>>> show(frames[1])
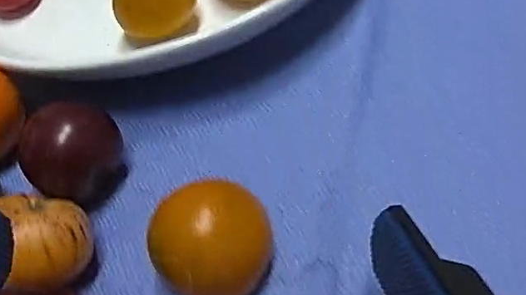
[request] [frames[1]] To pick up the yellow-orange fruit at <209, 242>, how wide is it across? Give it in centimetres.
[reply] 3.7 cm
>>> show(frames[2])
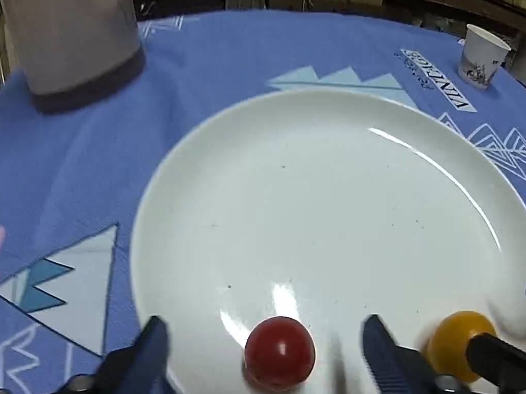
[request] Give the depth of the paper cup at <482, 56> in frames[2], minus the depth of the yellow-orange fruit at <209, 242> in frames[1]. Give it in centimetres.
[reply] 16.7 cm
